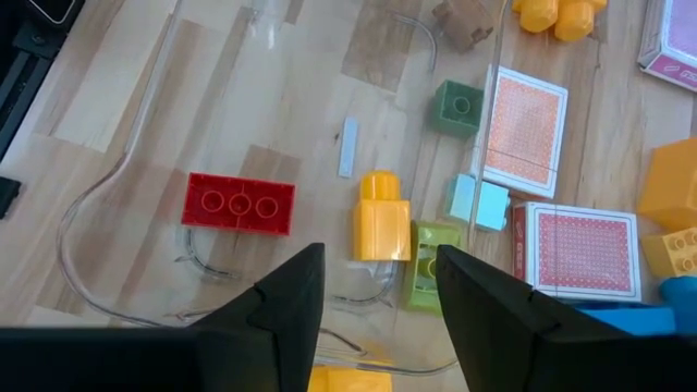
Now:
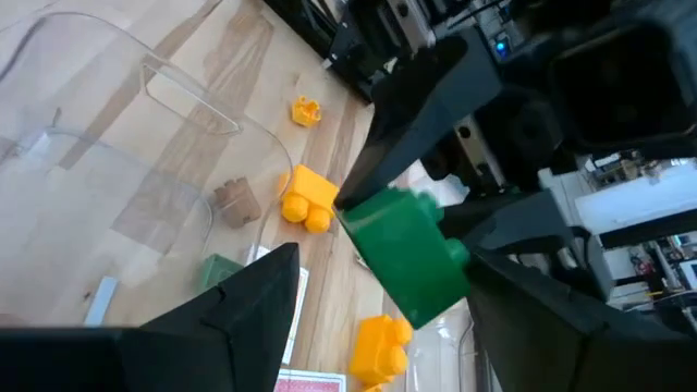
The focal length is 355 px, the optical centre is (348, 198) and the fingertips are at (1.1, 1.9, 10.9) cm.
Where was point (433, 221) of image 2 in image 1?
out of view
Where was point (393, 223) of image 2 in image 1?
out of view
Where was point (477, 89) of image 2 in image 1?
out of view
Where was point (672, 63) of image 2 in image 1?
out of view
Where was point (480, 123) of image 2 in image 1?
out of view
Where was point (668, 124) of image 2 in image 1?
out of view
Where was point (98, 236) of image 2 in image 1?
[332, 82]
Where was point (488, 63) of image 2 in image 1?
out of view
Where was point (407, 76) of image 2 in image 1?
out of view
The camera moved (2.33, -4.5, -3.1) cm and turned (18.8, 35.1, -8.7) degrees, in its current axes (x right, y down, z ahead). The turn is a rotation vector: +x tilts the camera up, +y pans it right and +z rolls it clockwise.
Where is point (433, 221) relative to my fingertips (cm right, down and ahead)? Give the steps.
Same point in image 1: out of view, so can't triangulate
Depth ≈ 9.4 cm
Right of the camera = (x − centre x) × depth / focal length = (433 − 348) × 9.4 / 355 = 2.3 cm
Down from the camera = (y − centre y) × depth / focal length = (221 − 198) × 9.4 / 355 = 0.6 cm
Offset = (right, down, depth) − fingertips = (2.3, 0.6, 9.4) − (1.1, 1.9, 10.9) = (1.2, -1.3, -1.5) cm
If I closed now, would that point be between the fingertips? maybe
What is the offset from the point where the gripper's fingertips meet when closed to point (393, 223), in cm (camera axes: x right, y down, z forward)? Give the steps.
Same point in image 1: out of view, so can't triangulate
Depth ≈ 9.5 cm
Right of the camera = (x − centre x) × depth / focal length = (393 − 348) × 9.5 / 355 = 1.2 cm
Down from the camera = (y − centre y) × depth / focal length = (223 − 198) × 9.5 / 355 = 0.7 cm
Offset = (right, down, depth) − fingertips = (1.2, 0.7, 9.5) − (1.1, 1.9, 10.9) = (0.1, -1.2, -1.4) cm
If I closed now, would that point be between the fingertips? maybe
